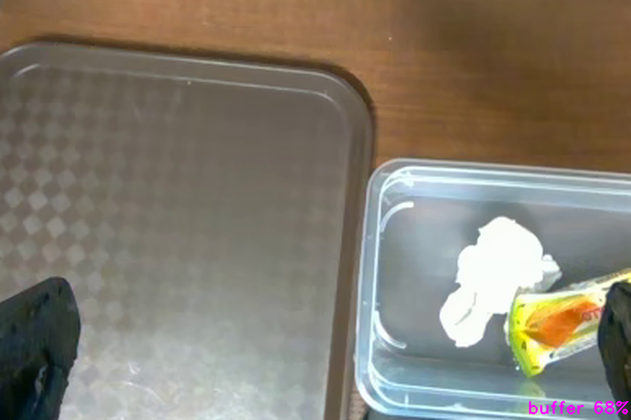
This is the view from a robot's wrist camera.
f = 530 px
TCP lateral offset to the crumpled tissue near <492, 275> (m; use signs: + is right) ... +0.11
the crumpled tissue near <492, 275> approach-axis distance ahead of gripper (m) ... 0.21
